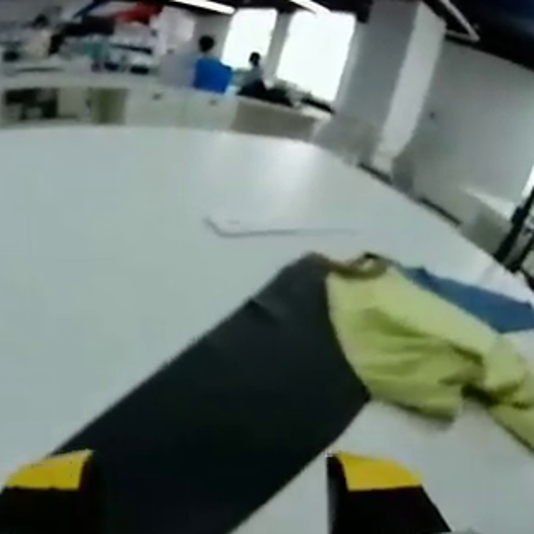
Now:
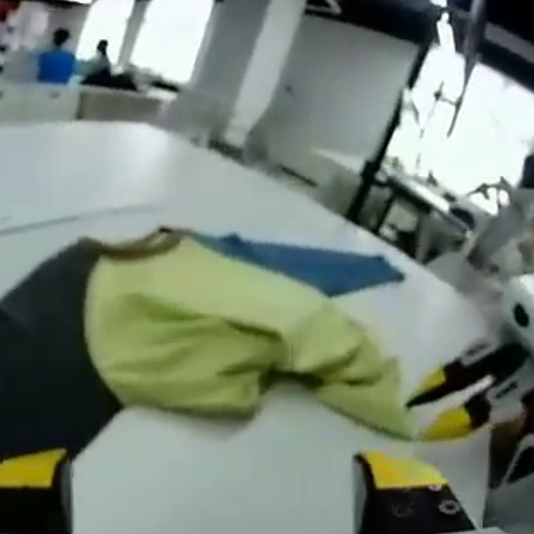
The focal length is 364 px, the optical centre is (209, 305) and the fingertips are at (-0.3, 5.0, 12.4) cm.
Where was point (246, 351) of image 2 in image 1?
[457, 367]
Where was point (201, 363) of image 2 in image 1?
[426, 372]
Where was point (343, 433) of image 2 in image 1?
[509, 446]
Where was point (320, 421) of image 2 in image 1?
[495, 433]
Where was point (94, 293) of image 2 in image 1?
[335, 303]
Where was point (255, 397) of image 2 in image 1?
[459, 406]
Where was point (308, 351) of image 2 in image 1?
[493, 374]
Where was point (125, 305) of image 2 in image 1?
[364, 317]
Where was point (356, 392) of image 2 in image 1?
[519, 414]
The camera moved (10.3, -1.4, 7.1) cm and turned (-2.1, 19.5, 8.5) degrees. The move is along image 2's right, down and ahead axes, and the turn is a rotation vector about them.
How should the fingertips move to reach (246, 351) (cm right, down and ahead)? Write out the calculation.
Match in image 1: (457, 367)
Lens distortion: too large to triangulate
Estimated depth ≈ 26.2 cm
Right of the camera = (x - centre x) · depth / focal length = (246 - 209) · 26.2 / 364 = 2.7 cm
Down from the camera = (y - centre y) · depth / focal length = (351 - 305) · 26.2 / 364 = 3.3 cm
Offset = (right, down, depth) - fingertips = (2.7, 3.3, 26.2) - (-0.3, 5.0, 12.4) = (3.0, -1.7, 13.8) cm
If I closed now, would that point be between the fingertips? no
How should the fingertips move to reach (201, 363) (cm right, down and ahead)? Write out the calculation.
Match in image 1: (426, 372)
Lens distortion: too large to triangulate
Estimated depth ≈ 25.7 cm
Right of the camera = (x - centre x) · depth / focal length = (201 - 209) · 25.7 / 364 = -0.6 cm
Down from the camera = (y - centre y) · depth / focal length = (363 - 305) · 25.7 / 364 = 4.1 cm
Offset = (right, down, depth) - fingertips = (-0.6, 4.1, 25.7) - (-0.3, 5.0, 12.4) = (-0.3, -0.9, 13.3) cm
If I closed now, would that point be between the fingertips? no
